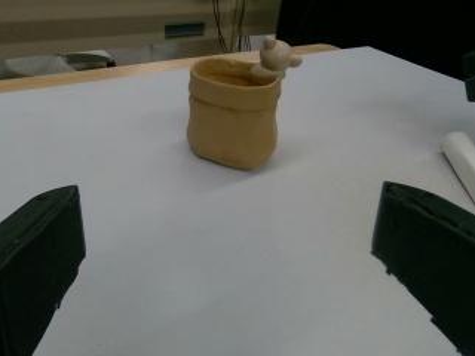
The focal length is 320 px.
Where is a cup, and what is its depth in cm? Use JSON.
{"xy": [233, 113], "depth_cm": 25.6}
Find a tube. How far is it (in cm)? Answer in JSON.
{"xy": [474, 166], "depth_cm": 28.8}
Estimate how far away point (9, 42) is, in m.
1.231
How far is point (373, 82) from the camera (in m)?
0.490
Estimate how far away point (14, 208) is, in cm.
23.6
